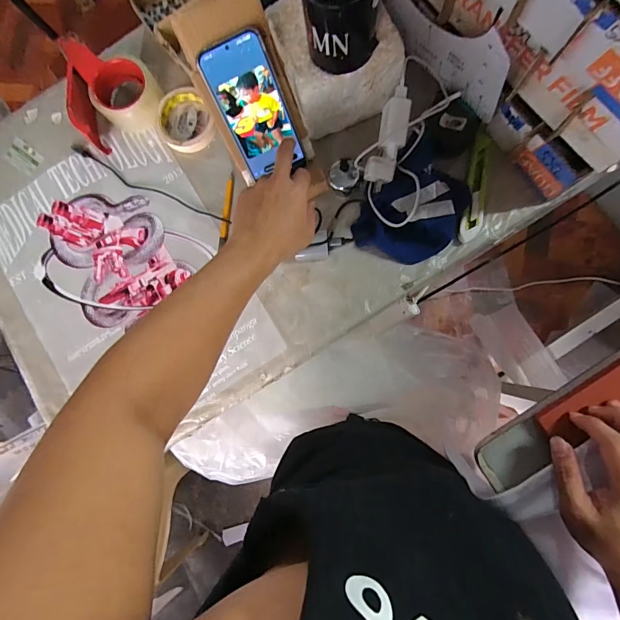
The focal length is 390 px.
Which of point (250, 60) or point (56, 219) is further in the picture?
point (56, 219)

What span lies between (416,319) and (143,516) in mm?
1172

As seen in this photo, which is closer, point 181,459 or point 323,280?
point 323,280

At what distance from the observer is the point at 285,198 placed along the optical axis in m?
0.430

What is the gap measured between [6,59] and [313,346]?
201.9 cm

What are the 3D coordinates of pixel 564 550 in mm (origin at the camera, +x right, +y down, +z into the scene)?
(250, 236, 383)

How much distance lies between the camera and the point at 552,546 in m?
0.386

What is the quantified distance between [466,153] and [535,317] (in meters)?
0.873

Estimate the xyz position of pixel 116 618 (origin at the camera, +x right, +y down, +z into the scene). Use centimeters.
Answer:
(-7.6, 12.1, 15.3)

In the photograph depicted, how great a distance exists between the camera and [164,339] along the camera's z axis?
0.314 m

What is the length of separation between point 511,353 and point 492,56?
31.73 inches

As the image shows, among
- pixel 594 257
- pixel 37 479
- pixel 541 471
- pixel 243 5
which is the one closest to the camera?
pixel 37 479

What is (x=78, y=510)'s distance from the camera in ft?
0.612

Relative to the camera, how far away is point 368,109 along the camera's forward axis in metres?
0.561

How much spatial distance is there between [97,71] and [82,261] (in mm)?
285

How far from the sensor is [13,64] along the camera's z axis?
1.678 m

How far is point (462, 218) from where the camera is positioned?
0.530m

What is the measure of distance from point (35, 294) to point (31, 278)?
2.7 cm

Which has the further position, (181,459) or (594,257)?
(594,257)

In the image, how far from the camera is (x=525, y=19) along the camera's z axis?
1.320ft

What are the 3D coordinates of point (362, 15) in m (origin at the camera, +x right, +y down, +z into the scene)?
(0.056, -0.317, 0.419)

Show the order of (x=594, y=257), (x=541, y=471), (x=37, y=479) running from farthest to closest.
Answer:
(x=594, y=257)
(x=541, y=471)
(x=37, y=479)

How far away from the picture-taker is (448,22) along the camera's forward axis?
0.498 m
